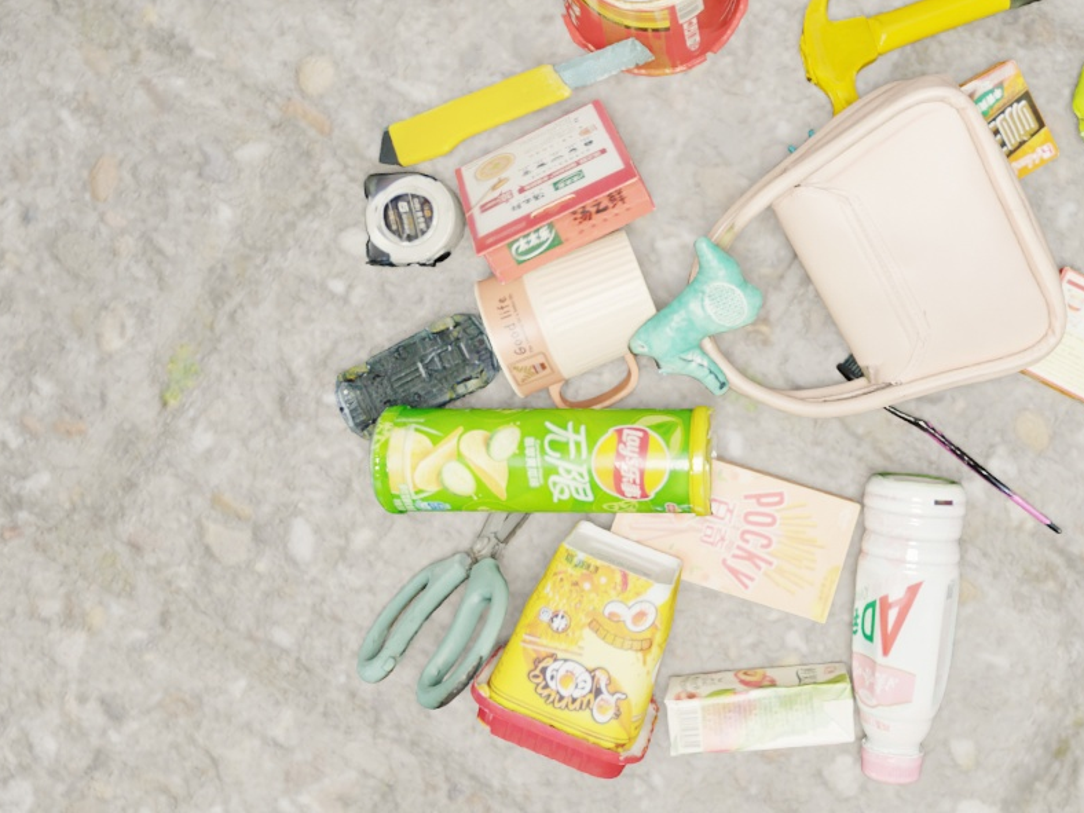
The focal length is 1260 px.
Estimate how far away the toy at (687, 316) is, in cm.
80.4
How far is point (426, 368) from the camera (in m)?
0.847
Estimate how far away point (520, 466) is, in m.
0.779
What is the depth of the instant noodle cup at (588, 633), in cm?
80.4
